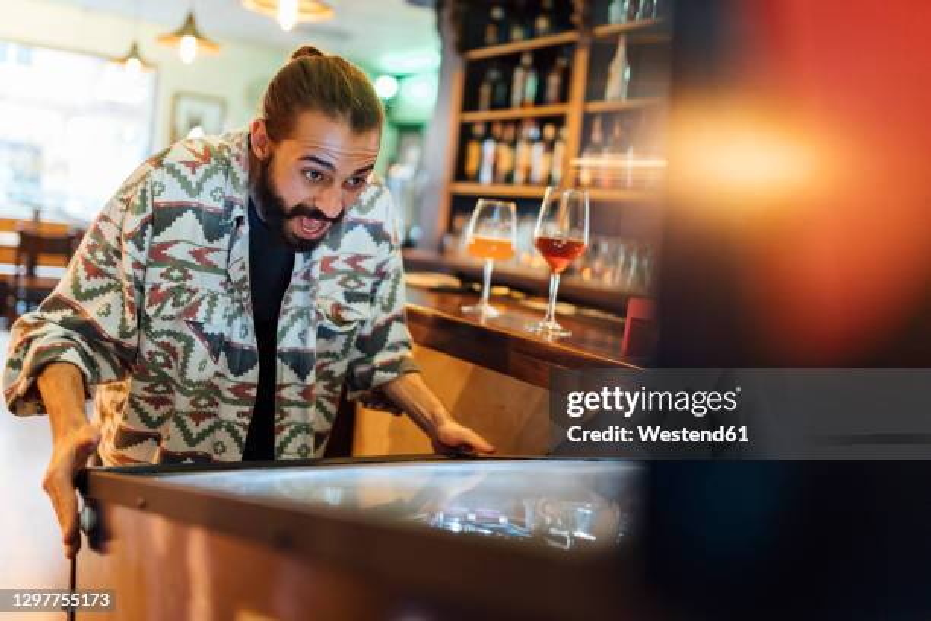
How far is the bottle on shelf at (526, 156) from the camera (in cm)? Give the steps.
Opposite edges: (532, 119), (518, 184)
Real size ≈ 30.1 cm
Size in the image = sqrt((532 - 518)^2 + (184 - 119)^2) = 66 px
Focal length ≈ 860 px
Depth = focal length * real size / size in the image = 860 * 30.1 / 66 = 392.2 cm
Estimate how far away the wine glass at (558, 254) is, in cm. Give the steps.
Opposite edges: (564, 188), (553, 338)
Real size ≈ 26.0 cm
Size in the image = sqrt((564 - 553)^2 + (338 - 188)^2) = 150 px
Depth = focal length * real size / size in the image = 860 * 26.0 / 150 = 149.1 cm
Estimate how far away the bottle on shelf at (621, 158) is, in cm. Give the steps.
Opposite edges: (622, 120), (619, 188)
Real size ≈ 26.1 cm
Size in the image = sqrt((622 - 619)^2 + (188 - 120)^2) = 68 px
Depth = focal length * real size / size in the image = 860 * 26.1 / 68 = 330.1 cm
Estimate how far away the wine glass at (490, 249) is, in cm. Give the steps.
Opposite edges: (494, 199), (484, 319)
Real size ≈ 24.6 cm
Size in the image = sqrt((494 - 484)^2 + (319 - 199)^2) = 120 px
Depth = focal length * real size / size in the image = 860 * 24.6 / 120 = 176.3 cm
